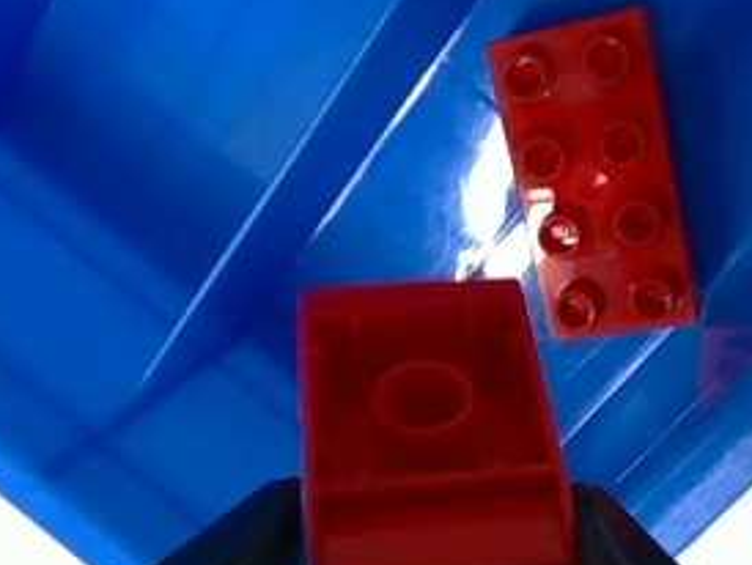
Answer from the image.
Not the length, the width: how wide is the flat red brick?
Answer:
Somewhere near 30 millimeters.
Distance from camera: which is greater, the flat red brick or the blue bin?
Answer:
My answer is the blue bin.
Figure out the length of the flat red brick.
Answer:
That's around 62 millimeters.
